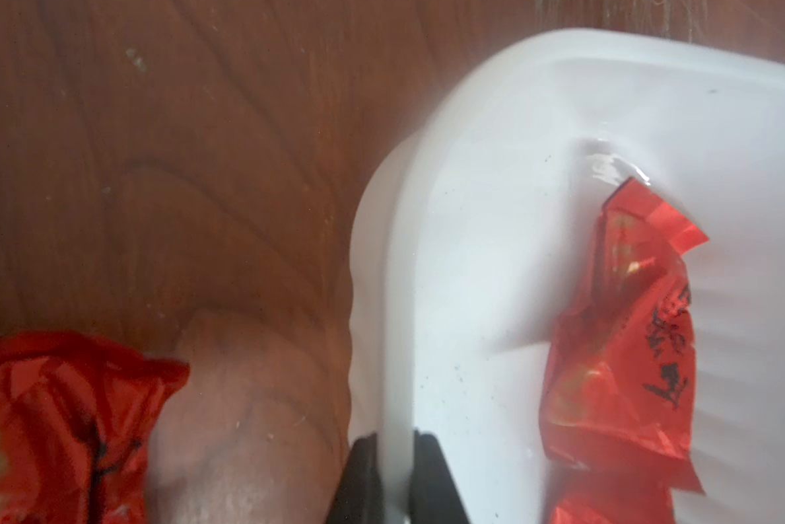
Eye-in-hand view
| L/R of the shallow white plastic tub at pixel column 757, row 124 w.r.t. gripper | right |
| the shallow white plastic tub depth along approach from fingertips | 7.9 centimetres |
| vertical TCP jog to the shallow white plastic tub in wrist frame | 4.2 centimetres up |
